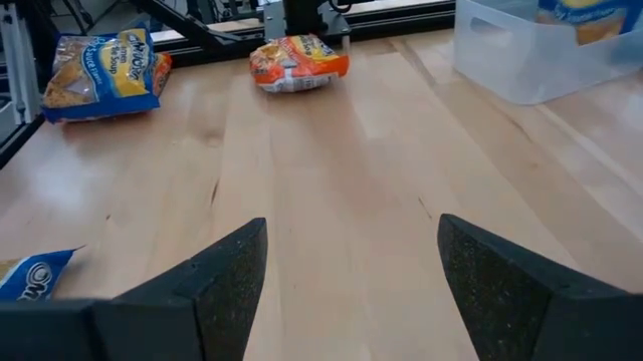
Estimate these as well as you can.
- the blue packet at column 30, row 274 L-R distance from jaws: left: 18.9 cm
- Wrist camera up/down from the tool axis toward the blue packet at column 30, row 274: down
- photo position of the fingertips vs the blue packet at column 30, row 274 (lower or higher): higher
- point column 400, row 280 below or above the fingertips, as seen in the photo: below
